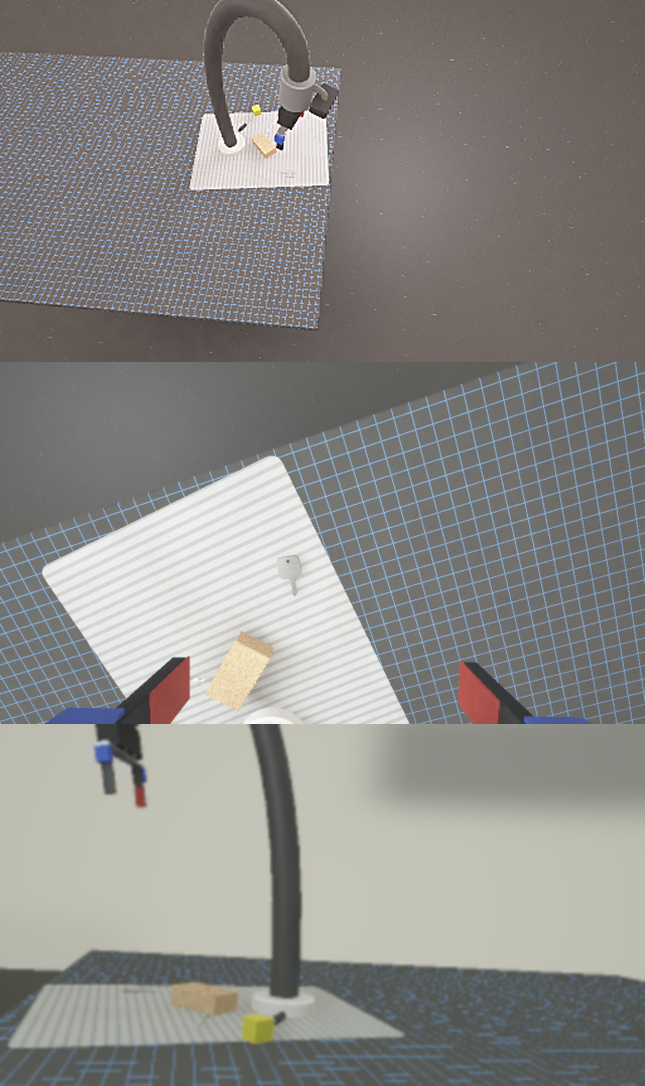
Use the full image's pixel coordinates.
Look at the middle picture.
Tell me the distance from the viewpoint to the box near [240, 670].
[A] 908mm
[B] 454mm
B
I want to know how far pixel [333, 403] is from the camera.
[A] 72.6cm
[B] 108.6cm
B
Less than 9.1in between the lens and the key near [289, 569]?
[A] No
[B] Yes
A
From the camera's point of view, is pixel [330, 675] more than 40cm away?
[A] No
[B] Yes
B
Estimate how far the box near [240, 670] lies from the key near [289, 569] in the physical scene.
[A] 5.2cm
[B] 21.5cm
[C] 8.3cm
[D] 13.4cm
D
